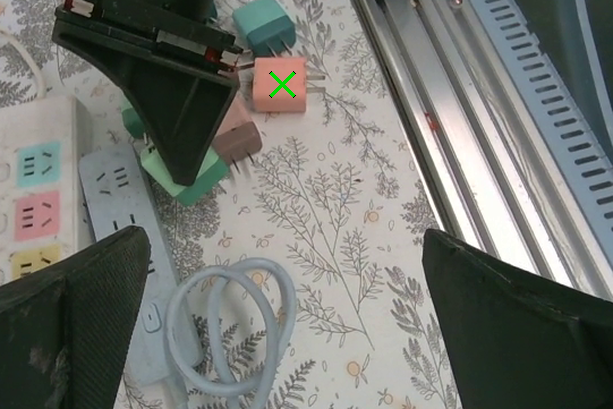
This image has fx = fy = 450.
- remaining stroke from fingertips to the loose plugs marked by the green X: 7.9 inches
